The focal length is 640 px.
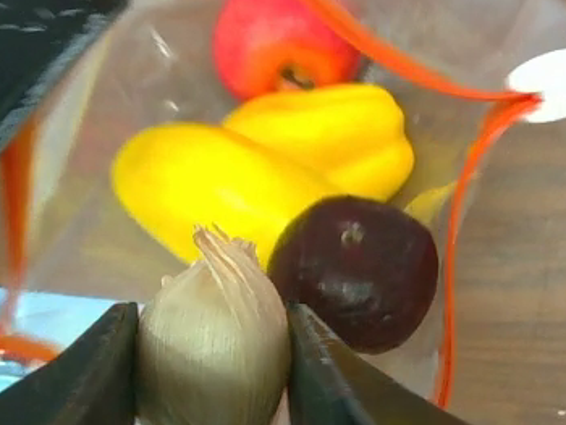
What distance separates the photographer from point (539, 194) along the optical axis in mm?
337

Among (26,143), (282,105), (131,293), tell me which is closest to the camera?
(26,143)

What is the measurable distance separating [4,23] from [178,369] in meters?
0.083

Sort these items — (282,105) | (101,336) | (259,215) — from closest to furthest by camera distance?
(101,336) → (259,215) → (282,105)

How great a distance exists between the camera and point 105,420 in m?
0.094

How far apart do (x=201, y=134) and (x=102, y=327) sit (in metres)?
0.153

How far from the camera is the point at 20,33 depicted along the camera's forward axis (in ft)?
0.449

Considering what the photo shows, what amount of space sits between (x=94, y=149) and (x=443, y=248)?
23.1 centimetres

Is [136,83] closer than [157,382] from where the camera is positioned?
No

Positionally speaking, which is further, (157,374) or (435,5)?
(435,5)

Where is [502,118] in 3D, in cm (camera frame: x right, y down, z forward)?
(11.2, -4.8, 34.2)

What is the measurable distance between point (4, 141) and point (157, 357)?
0.191 ft

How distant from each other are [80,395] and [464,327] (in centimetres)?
28.4

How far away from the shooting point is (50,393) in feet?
0.286

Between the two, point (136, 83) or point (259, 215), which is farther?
point (136, 83)

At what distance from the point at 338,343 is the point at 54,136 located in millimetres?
365

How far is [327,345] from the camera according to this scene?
0.114m

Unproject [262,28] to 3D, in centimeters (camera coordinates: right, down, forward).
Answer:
(-1.1, -9.0, 31.8)

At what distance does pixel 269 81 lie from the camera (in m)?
0.324

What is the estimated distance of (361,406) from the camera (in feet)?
0.282

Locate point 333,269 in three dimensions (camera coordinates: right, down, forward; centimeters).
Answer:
(1.5, 1.7, 19.7)

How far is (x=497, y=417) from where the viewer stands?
0.331 m

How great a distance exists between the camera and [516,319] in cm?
33.4
